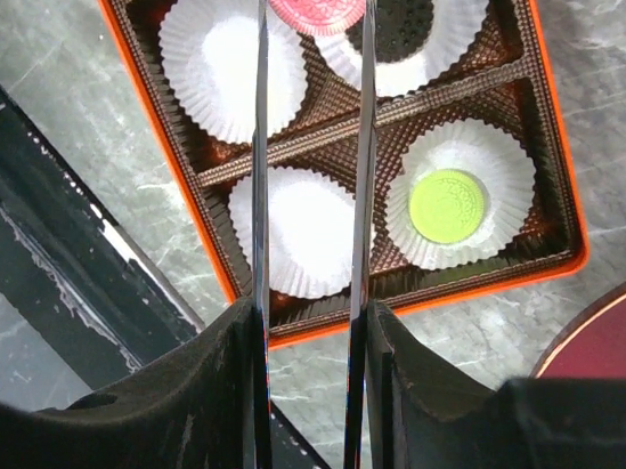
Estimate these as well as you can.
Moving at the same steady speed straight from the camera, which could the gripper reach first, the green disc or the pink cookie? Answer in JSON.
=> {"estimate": "the pink cookie"}
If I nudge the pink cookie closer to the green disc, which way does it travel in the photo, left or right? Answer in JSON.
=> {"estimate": "right"}
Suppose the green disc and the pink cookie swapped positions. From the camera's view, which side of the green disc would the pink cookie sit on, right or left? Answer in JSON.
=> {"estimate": "right"}
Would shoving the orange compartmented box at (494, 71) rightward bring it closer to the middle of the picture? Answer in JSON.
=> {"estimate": "no"}
